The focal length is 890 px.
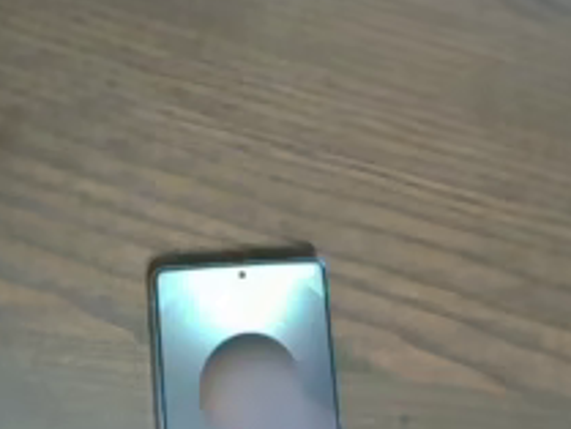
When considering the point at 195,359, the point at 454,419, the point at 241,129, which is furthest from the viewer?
the point at 454,419

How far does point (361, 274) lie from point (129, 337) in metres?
0.111

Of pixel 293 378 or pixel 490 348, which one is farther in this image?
pixel 490 348

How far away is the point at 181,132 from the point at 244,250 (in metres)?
0.056

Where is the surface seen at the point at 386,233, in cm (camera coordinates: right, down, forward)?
(4.4, 0.8, 41.6)

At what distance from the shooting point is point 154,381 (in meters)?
0.355

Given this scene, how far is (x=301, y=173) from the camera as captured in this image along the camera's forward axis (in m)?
0.398

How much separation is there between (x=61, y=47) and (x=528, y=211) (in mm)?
242

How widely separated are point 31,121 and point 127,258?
0.219 ft

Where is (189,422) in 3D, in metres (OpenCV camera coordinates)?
(-0.038, 0.080, 0.355)

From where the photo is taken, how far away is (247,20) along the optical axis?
1.295 ft

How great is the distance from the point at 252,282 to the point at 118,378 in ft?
0.216

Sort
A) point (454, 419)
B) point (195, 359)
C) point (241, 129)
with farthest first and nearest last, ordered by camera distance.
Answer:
1. point (454, 419)
2. point (241, 129)
3. point (195, 359)

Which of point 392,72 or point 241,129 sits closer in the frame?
point 241,129

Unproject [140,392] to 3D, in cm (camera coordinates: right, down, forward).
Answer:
(-5.8, 6.9, 35.3)

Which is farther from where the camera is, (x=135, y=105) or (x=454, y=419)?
(x=454, y=419)

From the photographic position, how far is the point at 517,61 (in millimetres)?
467

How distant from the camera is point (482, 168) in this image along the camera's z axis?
0.446 meters

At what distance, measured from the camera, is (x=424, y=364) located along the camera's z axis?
1.367ft

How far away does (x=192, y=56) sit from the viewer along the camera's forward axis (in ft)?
1.246

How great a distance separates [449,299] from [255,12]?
159 mm

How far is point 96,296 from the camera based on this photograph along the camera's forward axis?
1.145 feet

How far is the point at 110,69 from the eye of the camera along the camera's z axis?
1.186 ft
